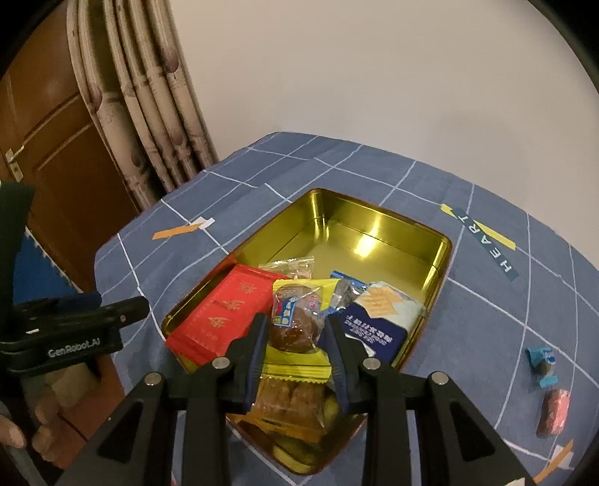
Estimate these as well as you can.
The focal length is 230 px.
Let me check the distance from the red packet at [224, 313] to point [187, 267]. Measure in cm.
12.3 cm.
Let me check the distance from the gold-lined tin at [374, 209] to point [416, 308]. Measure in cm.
11.6 cm.
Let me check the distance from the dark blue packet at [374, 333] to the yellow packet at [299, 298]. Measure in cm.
7.7 cm.
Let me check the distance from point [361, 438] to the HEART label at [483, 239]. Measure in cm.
28.6 cm.
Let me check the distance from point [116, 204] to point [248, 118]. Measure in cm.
66.7 cm.
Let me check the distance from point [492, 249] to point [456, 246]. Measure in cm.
6.2 cm.
